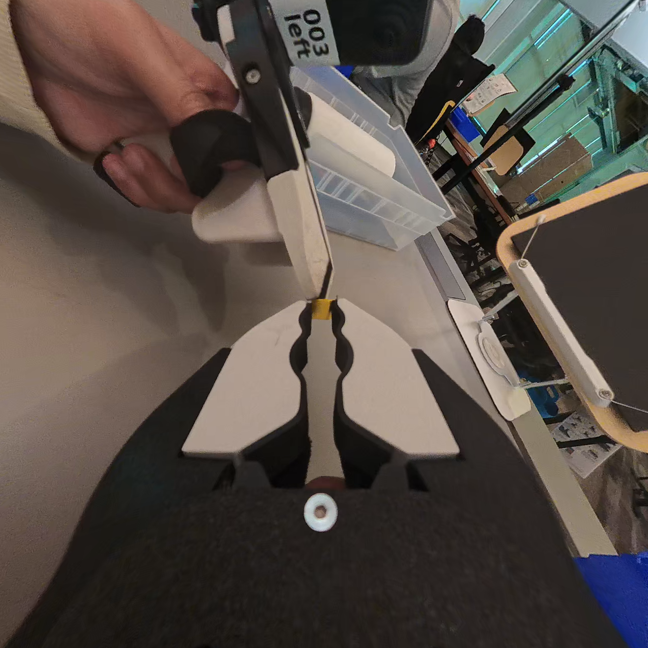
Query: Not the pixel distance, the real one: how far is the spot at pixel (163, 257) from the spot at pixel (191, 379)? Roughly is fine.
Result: ~0.16 meters
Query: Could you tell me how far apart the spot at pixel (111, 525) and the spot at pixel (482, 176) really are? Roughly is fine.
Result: ~2.88 meters
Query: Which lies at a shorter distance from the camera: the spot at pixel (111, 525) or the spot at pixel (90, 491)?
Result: The spot at pixel (111, 525)
